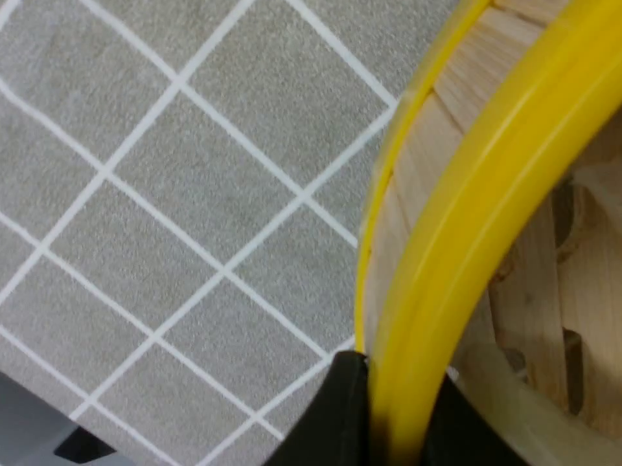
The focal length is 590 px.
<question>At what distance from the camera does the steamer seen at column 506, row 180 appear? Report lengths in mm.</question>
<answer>65</answer>
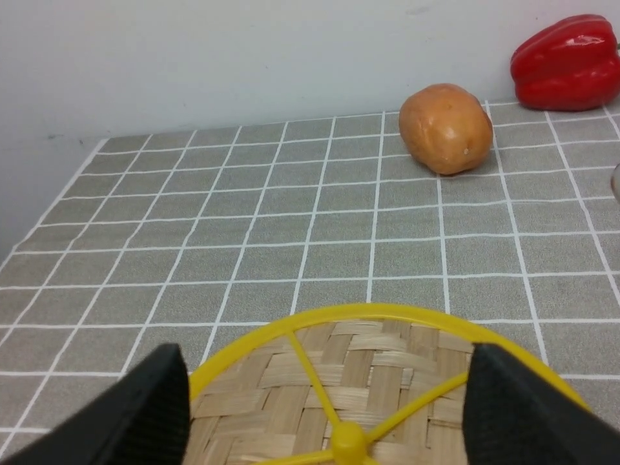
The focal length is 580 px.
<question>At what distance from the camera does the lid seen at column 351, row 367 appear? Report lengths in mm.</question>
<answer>277</answer>
